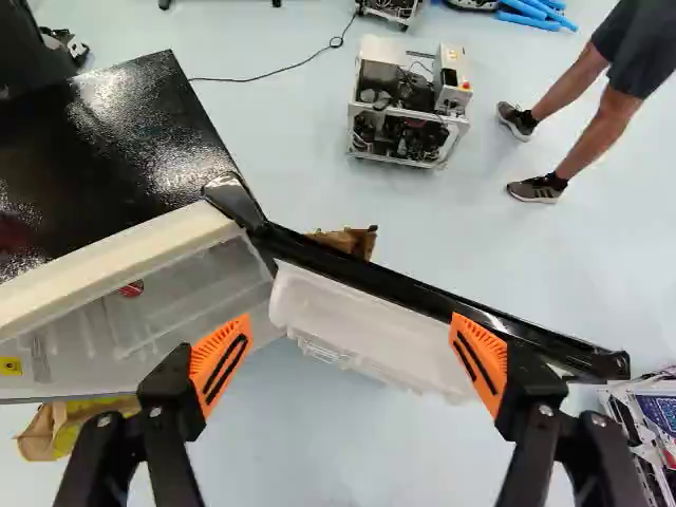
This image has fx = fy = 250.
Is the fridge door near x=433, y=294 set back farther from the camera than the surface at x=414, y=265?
no
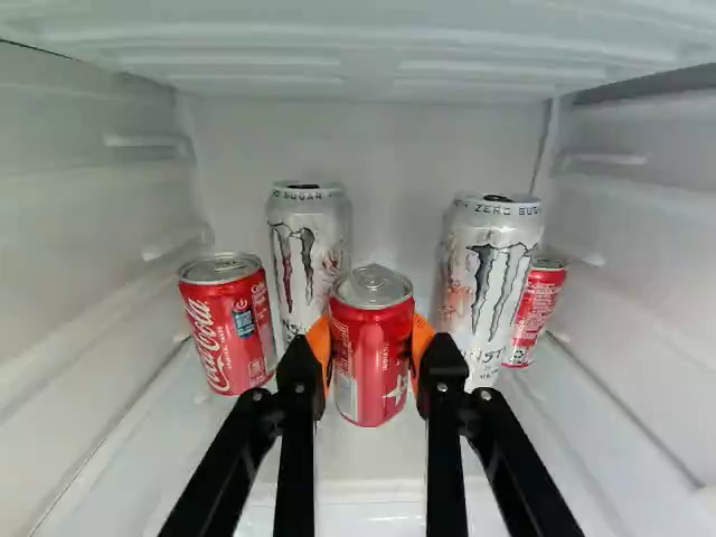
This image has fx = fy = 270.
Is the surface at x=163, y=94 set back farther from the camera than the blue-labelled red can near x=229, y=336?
yes
